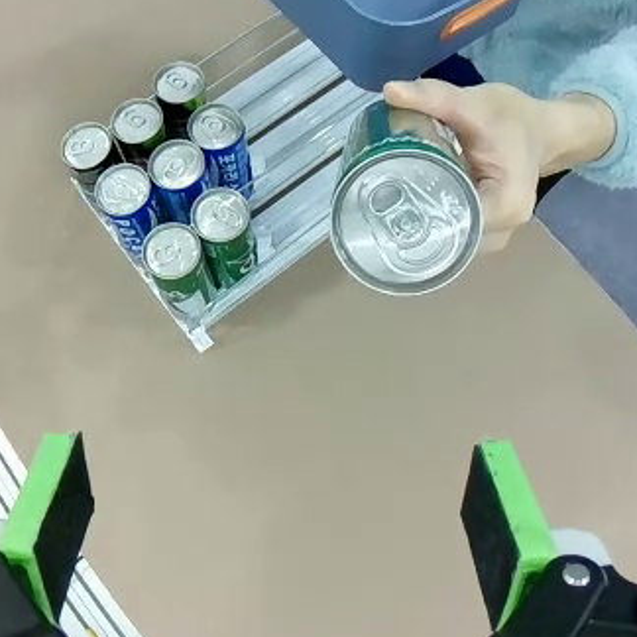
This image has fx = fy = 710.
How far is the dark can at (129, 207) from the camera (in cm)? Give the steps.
Physical size ≈ 4.6 cm
Opposite edges: (110, 221), (152, 193)
Size in the image = sqrt((152 - 110)^2 + (221 - 193)^2) = 50 px
Distance from the camera = focal length * physical size / size in the image = 710 * 4.6 / 50 = 65.3 cm
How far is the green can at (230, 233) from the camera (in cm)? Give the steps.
Physical size ≈ 4.4 cm
Opposite edges: (202, 244), (250, 226)
Size in the image = sqrt((250 - 202)^2 + (244 - 226)^2) = 51 px
Distance from the camera = focal length * physical size / size in the image = 710 * 4.4 / 51 = 61.3 cm
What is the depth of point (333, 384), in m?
0.695
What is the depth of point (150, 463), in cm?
67.6
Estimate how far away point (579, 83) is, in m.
0.438
